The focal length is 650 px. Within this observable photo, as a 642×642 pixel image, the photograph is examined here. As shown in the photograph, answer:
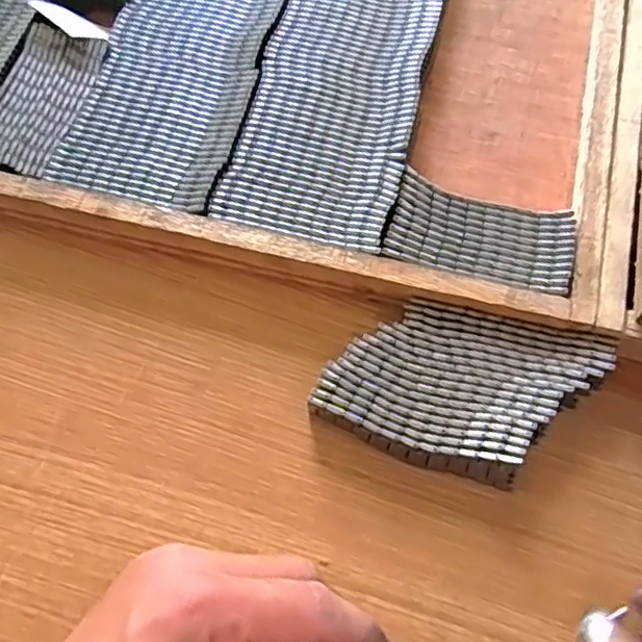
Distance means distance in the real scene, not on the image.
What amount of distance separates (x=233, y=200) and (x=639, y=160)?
0.628ft

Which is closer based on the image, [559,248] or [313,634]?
[313,634]

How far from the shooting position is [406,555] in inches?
10.69

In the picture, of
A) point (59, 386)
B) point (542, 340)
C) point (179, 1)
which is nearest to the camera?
point (542, 340)

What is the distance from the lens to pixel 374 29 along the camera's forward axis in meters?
0.331

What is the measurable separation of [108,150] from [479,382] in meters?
0.206

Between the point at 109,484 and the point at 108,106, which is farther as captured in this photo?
the point at 108,106

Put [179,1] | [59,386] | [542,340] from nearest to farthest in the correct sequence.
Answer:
[542,340] → [59,386] → [179,1]

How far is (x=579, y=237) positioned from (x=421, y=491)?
130 millimetres

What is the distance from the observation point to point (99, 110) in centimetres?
32.1

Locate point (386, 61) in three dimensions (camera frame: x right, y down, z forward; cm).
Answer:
(3.4, -13.4, 32.3)

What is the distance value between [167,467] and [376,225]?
0.460ft

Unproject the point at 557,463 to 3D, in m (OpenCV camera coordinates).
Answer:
(0.101, 0.059, 0.277)

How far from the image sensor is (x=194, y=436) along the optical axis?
29.5 centimetres

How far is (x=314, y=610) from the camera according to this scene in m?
0.211

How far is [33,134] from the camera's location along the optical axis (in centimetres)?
32.2

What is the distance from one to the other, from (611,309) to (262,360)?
0.509 feet

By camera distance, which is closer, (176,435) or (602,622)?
(602,622)

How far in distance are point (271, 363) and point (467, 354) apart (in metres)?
0.089

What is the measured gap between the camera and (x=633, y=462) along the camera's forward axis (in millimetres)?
278

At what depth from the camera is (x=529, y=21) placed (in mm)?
350

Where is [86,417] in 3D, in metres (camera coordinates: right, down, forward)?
(-0.104, 0.042, 0.300)

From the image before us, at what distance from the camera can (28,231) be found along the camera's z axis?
1.068 ft
